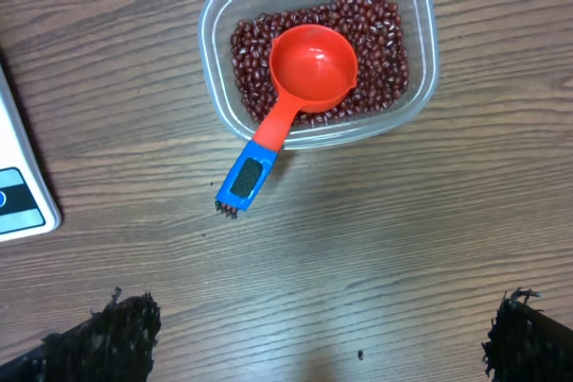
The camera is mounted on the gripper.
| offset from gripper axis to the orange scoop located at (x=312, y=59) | left 1.4 cm, up 5.1 cm |
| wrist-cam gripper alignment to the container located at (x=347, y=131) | right 1.2 cm, up 0.7 cm |
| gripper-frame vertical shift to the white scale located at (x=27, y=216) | down 7.7 cm |
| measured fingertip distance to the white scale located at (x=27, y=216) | 33.8 cm |
